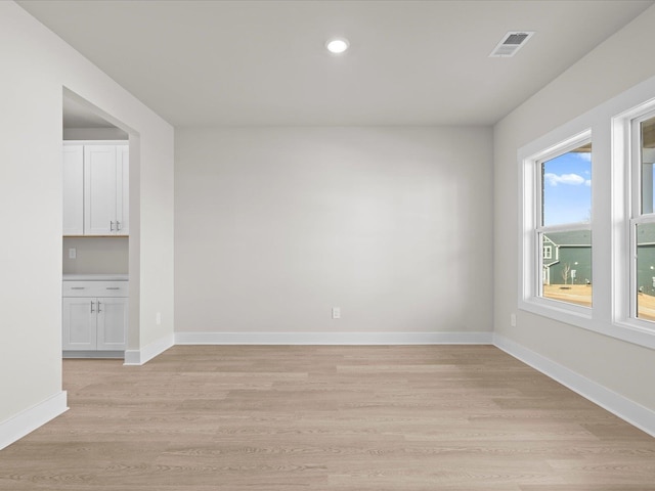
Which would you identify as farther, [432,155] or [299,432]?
[432,155]

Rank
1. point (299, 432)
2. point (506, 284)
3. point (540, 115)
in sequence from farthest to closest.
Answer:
1. point (506, 284)
2. point (540, 115)
3. point (299, 432)

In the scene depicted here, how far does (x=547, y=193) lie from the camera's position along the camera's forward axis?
408 centimetres

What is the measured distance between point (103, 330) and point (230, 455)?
277 cm

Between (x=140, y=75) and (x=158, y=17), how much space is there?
1040 mm

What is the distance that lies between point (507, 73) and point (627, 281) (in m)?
1.92

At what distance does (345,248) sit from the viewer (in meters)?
5.05

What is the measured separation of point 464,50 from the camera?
3.07m

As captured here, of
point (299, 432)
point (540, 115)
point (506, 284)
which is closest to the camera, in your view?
point (299, 432)

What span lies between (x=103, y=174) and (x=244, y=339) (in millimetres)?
2513

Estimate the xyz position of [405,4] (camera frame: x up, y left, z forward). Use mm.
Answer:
(1470, -477, 2492)

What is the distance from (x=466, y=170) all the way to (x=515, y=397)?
2.83 m

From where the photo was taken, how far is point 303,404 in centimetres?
304

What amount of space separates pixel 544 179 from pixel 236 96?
3186 millimetres

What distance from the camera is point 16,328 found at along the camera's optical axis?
8.17ft

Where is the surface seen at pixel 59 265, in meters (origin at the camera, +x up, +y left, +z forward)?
(-0.14, 1.90, 2.90)

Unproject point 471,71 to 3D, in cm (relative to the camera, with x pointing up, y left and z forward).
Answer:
(147, -121, 344)

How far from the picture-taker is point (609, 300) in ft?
9.54

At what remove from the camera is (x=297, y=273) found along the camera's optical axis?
505cm

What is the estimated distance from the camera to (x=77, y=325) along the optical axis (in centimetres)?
437

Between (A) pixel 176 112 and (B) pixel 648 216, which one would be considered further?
(A) pixel 176 112

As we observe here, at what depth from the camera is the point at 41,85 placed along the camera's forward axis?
2723 mm

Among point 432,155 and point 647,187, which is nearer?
point 647,187
